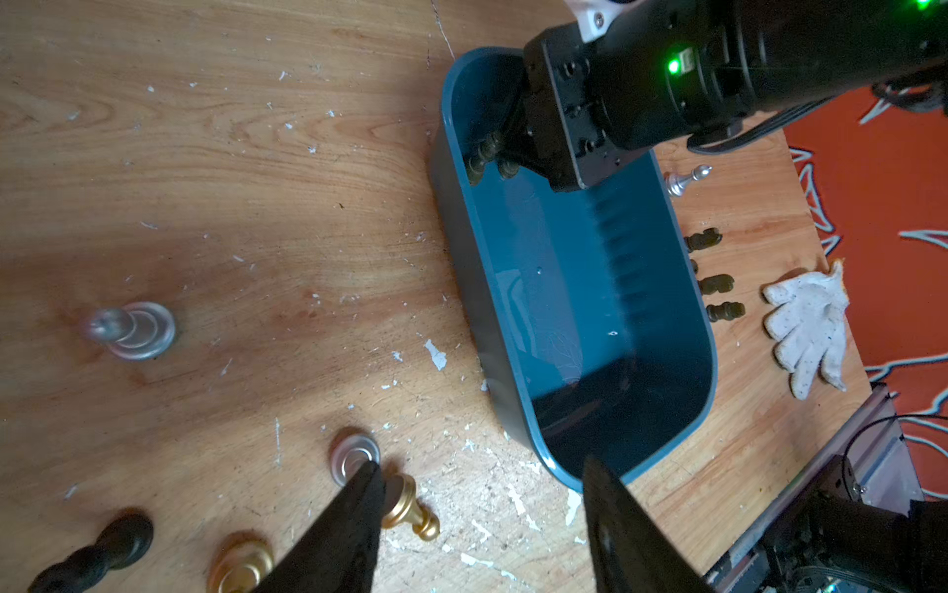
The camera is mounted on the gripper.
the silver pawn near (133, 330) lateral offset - 14.1 centimetres to the left
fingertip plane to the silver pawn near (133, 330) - 5.0 centimetres
